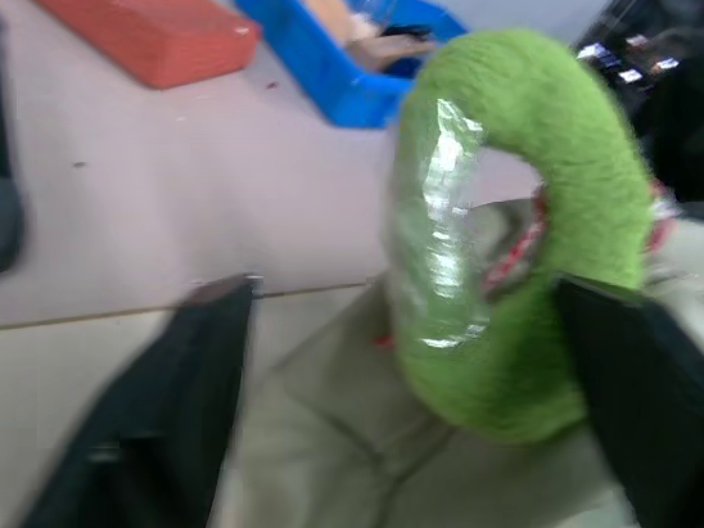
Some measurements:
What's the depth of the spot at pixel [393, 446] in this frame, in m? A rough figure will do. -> Around 0.14 metres.
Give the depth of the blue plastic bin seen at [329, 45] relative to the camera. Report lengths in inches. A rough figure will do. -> Around 17 inches.
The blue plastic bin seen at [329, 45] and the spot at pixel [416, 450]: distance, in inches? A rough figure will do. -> Roughly 15 inches in a straight line.
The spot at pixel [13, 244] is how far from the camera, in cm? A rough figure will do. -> It's 20 centimetres away.
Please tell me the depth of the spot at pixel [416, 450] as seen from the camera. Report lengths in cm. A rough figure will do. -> That's 13 centimetres.
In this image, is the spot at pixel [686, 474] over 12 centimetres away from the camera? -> No
